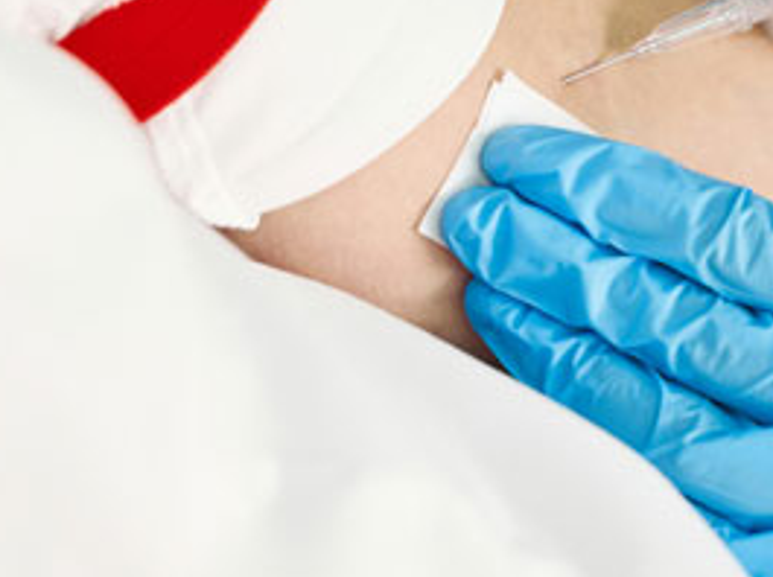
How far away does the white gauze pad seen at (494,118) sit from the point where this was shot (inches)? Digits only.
13.0
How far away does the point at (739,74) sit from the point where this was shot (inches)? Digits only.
13.7
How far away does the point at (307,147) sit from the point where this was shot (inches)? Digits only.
12.0
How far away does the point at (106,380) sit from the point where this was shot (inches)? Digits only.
8.5
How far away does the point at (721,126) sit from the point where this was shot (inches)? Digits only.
13.7
